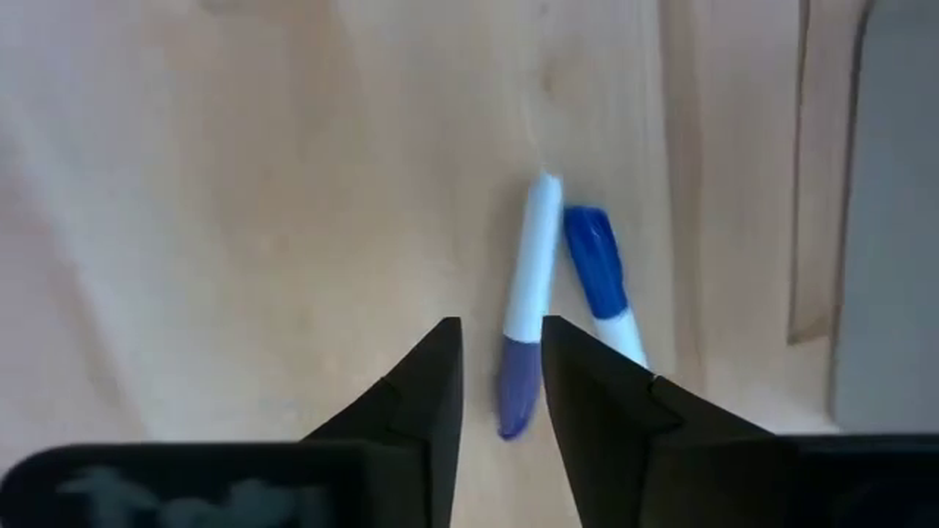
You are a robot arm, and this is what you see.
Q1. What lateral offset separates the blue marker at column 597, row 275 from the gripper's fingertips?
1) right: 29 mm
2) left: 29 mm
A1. 1) right: 29 mm

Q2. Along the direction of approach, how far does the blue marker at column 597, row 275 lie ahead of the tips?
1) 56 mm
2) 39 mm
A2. 2) 39 mm

